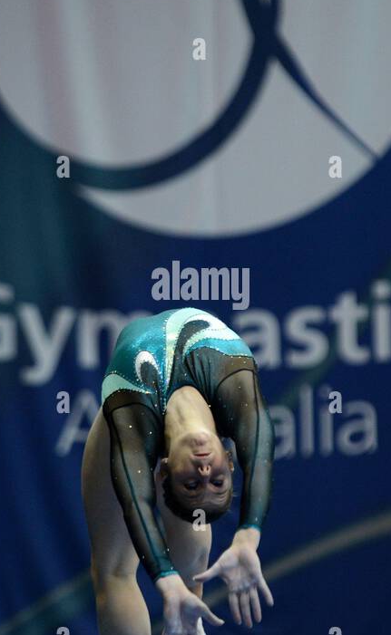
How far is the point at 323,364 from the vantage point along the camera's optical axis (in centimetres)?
1444

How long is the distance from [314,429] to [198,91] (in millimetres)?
1566

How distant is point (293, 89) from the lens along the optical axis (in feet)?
47.9

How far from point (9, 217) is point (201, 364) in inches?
244

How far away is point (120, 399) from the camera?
8.22 metres

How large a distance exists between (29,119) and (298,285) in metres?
1.38

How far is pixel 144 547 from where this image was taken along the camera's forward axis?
7752mm

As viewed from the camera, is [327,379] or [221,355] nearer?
[221,355]

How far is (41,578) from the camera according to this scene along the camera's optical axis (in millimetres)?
14357

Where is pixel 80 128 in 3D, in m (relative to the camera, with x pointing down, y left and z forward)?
(-0.83, 0.50, 14.51)

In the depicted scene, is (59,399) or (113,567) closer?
(113,567)

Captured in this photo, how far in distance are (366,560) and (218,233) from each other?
1.56 m

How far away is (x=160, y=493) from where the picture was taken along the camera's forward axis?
8405mm

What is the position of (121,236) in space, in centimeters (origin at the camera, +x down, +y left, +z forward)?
(-35, 32, 1445)

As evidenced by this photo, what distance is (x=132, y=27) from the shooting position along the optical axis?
14.5m

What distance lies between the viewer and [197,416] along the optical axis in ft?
26.3

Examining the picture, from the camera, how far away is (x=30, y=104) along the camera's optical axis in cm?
1451

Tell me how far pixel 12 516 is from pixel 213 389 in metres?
6.21

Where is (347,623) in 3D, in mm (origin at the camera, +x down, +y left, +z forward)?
(1320, -656, 14315)

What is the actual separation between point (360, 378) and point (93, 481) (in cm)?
566
